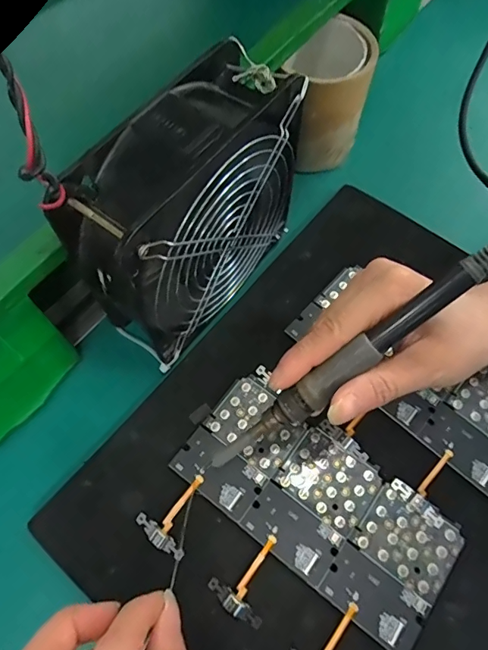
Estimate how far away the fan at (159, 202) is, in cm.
28.5
